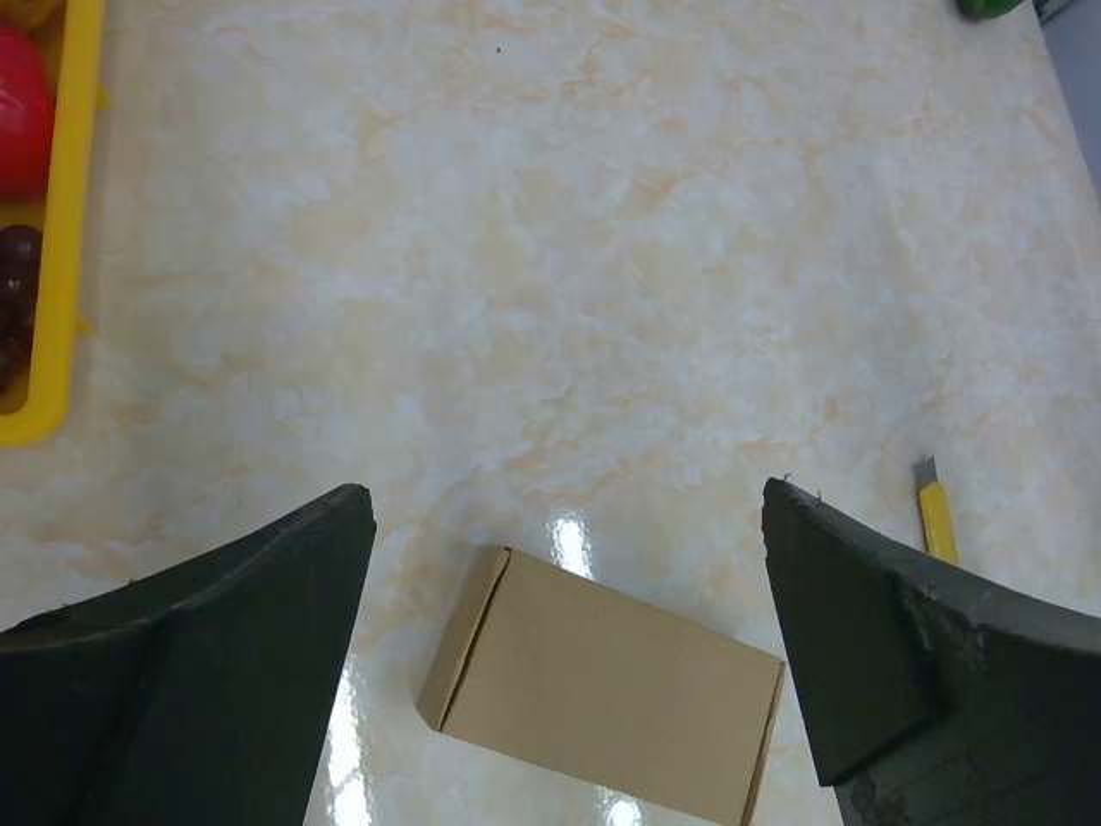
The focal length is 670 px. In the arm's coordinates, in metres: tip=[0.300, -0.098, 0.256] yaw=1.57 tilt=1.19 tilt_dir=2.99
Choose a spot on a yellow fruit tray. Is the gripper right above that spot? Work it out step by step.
Yellow fruit tray: pixel (36, 403)
Spot straight below the gripper: (405, 567)
Gap right in the picture: about -0.161 m
Gap up in the picture: about 0.056 m
Picture right, in the arm's axes = (cos(yaw), sin(yaw)) = (cos(1.57), sin(1.57)) = (0.001, 1.000)
Picture up, in the arm's axes = (-sin(yaw), cos(yaw)) = (-1.000, 0.001)
Move = gap right * picture right + gap up * picture up = -0.161 * (0.001, 1.000) + 0.056 * (-1.000, 0.001) = (-0.056, -0.161) m
Goal = tip + move = (0.300, -0.098) + (-0.056, -0.161) = (0.244, -0.259) m
Distance to move = sqrt((-0.056)^2 + (-0.161)^2) = 0.170 m
Lined up (within 0.02 m)? 0.170 >= 0.02, so no
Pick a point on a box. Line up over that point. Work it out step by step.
Box: pixel (559, 671)
Spot straight below the gripper: (405, 567)
Gap right in the picture: about 0.072 m
Gap up in the picture: about -0.051 m
Picture right, in the arm's axes = (cos(yaw), sin(yaw)) = (cos(1.57), sin(1.57)) = (0.001, 1.000)
Picture up, in the arm's axes = (-sin(yaw), cos(yaw)) = (-1.000, 0.001)
Move = gap right * picture right + gap up * picture up = 0.072 * (0.001, 1.000) + (-0.051) * (-1.000, 0.001) = (0.051, 0.072) m
Goal = tip + move = (0.300, -0.098) + (0.051, 0.072) = (0.351, -0.026) m
Distance to move = sqrt(0.051^2 + 0.072^2) = 0.088 m
Lined up to begin with (within 0.02 m)? 0.088 >= 0.02, so no
